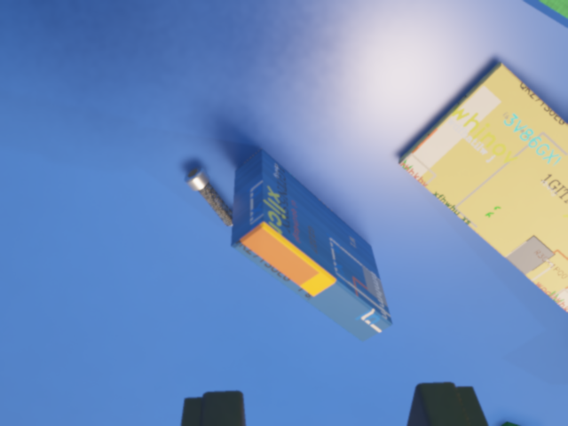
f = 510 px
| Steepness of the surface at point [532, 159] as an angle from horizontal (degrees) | 20 |
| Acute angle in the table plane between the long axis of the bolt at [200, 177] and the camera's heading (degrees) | 25 |
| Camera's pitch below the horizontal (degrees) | 52 |
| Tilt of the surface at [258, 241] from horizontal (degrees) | 0 |
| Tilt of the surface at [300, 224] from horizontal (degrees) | 90 |
